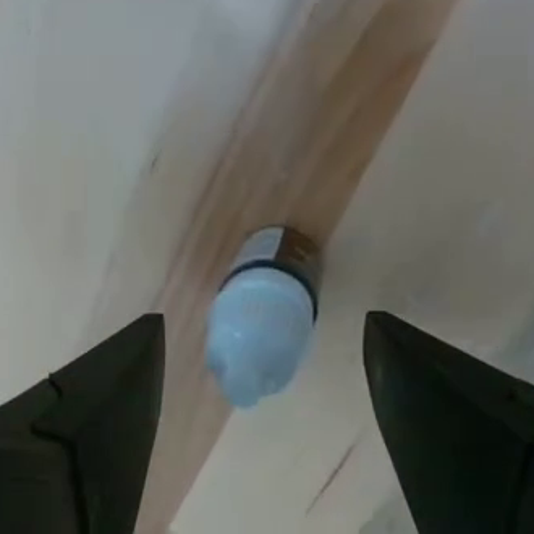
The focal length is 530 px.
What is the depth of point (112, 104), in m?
0.108
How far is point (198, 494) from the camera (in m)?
0.135
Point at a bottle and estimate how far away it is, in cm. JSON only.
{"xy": [266, 305], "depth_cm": 8.1}
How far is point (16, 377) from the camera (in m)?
0.135
